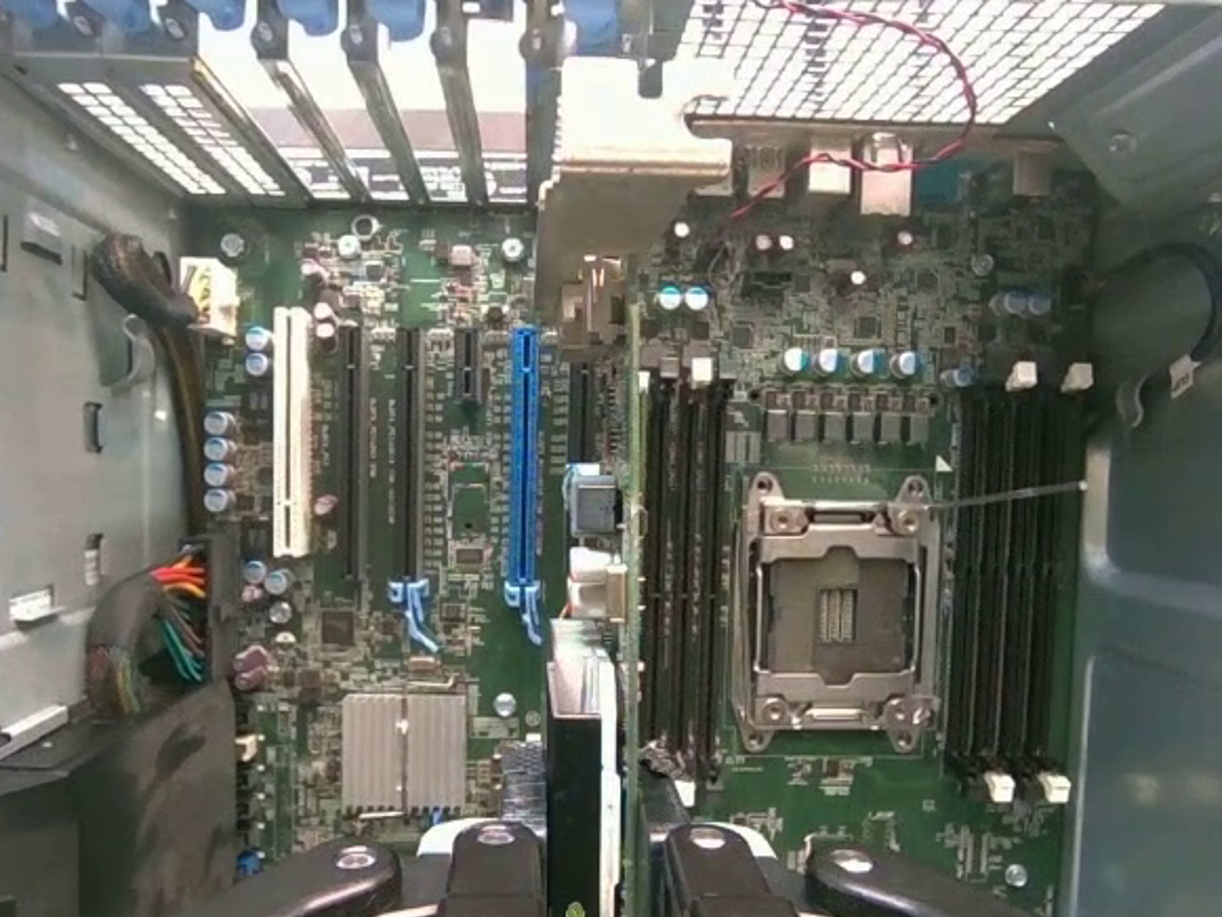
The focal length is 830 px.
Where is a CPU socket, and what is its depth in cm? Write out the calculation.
Pixel: (831, 577)
Opposite edges: (833, 727), (836, 500)
Size in pixels = √((836 − 833)² + (727 − 500)²) = 227 px
True size ≈ 8.4 cm
Distance from the camera = focal length × true size / size in pixels = 830 × 8.4 / 227 = 30.7 cm
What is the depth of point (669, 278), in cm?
29.8
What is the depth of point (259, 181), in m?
0.271
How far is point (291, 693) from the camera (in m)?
0.304
